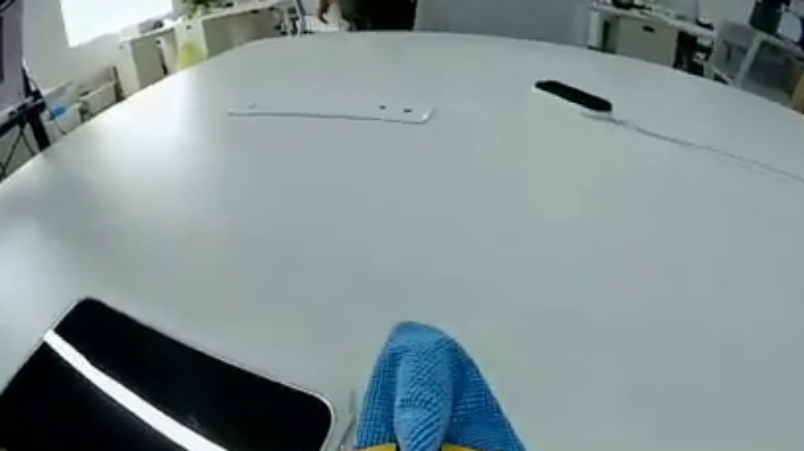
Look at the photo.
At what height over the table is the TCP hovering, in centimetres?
4.3
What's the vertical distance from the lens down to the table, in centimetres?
16.8
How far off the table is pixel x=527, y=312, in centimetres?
0.0
